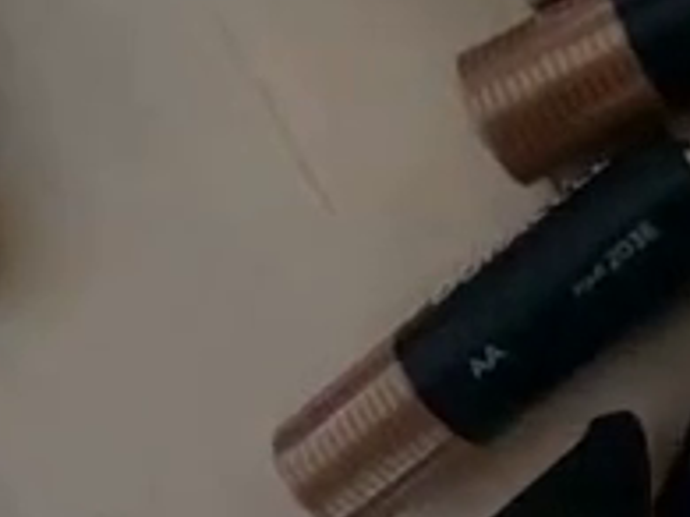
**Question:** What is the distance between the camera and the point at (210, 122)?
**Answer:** Around 13.0 cm.

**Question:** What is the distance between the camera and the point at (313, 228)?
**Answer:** Around 12.5 cm.

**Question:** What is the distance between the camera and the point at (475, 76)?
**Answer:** Around 10.8 cm.

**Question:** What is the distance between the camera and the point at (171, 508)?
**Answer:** Around 13.1 cm.

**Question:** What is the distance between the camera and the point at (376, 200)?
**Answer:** Around 12.1 cm.

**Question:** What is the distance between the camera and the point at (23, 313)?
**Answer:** Around 14.0 cm.

